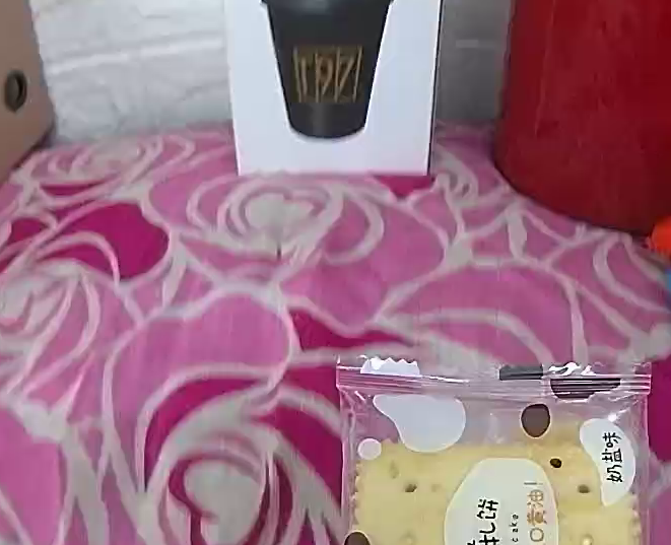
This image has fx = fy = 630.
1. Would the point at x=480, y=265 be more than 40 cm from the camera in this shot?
No
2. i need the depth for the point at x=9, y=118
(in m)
It's about 0.354 m away.
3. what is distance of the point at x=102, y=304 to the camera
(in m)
0.246 m or so.
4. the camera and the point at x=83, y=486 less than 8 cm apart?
No
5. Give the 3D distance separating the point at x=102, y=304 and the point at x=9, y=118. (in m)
It's about 0.195 m.
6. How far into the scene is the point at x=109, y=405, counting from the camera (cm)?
It's 20.9 cm away.
